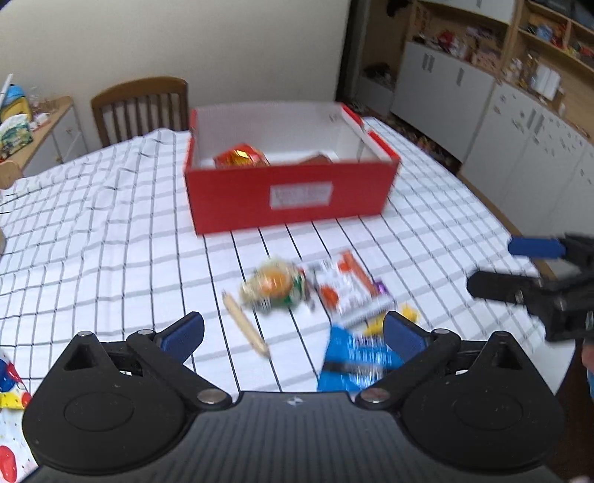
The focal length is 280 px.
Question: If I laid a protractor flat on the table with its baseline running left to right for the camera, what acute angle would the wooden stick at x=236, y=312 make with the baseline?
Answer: 53 degrees

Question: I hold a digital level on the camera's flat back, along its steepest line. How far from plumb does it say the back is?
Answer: 47 degrees

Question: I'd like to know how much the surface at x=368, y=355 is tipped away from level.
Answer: 17 degrees

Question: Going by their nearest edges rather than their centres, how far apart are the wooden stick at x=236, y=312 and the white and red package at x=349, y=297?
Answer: 0.070 meters

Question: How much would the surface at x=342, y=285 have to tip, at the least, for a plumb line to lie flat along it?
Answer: 80 degrees

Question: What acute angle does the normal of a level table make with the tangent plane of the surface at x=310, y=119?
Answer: 6 degrees

